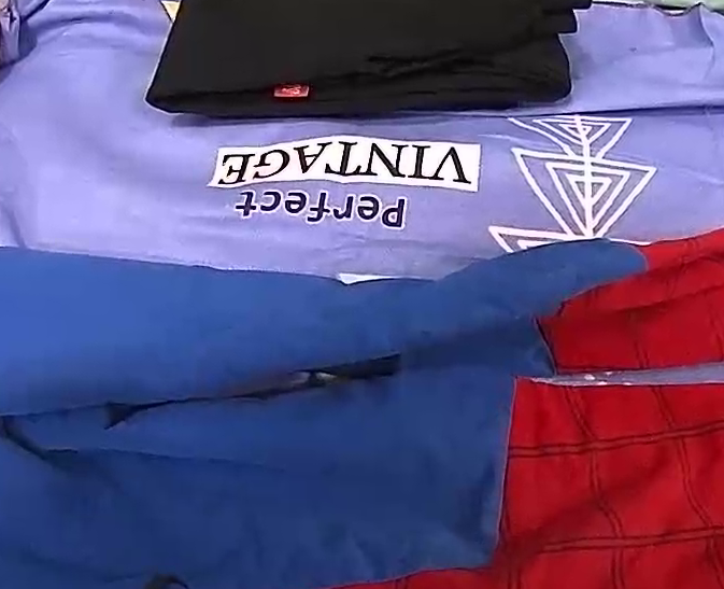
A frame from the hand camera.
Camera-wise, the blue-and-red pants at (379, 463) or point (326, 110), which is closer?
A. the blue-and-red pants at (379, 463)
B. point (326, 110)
A

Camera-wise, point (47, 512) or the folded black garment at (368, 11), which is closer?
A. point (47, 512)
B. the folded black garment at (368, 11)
A

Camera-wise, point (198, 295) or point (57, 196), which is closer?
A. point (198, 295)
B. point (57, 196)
A

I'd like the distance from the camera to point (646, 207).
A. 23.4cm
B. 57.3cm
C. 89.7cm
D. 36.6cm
D

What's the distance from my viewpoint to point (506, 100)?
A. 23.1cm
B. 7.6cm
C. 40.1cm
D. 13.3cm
C

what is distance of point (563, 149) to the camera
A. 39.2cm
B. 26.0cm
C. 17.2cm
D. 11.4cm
A

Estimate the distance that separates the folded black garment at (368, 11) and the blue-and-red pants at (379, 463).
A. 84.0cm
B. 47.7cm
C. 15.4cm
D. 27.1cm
D

